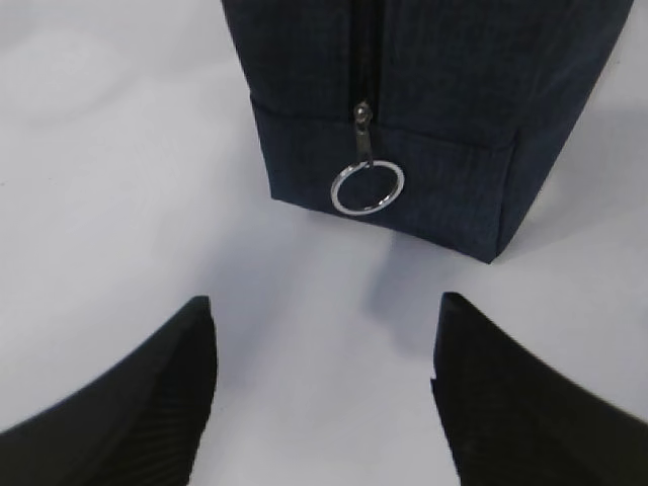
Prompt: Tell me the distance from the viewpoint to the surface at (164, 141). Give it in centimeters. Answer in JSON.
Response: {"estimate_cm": 34.1}

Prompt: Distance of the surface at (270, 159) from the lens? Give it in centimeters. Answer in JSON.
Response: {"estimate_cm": 21.9}

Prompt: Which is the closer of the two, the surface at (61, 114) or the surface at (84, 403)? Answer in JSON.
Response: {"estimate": "surface at (84, 403)"}

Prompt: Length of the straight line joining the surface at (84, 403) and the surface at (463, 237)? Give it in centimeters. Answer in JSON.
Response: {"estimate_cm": 18.4}

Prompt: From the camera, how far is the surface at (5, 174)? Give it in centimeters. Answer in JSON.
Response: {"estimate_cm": 37.5}

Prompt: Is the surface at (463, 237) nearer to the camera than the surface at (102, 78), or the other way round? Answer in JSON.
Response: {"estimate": "surface at (463, 237)"}

